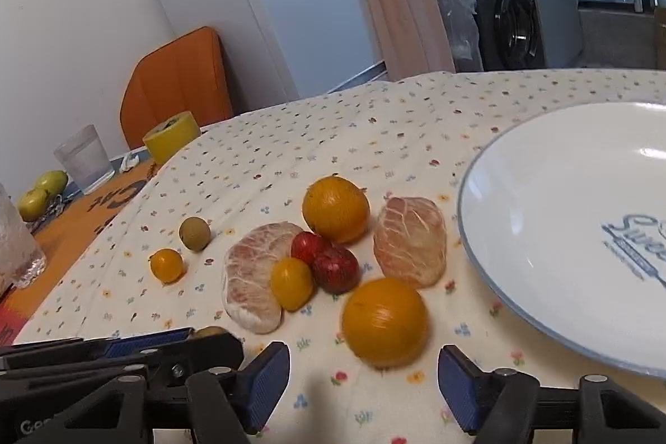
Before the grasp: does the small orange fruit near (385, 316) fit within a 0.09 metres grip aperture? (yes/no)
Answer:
yes
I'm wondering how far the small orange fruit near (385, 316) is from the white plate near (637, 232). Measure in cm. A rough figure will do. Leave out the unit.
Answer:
14
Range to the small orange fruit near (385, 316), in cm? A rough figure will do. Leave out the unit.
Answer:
17
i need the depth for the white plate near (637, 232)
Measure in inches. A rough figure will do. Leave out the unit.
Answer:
7
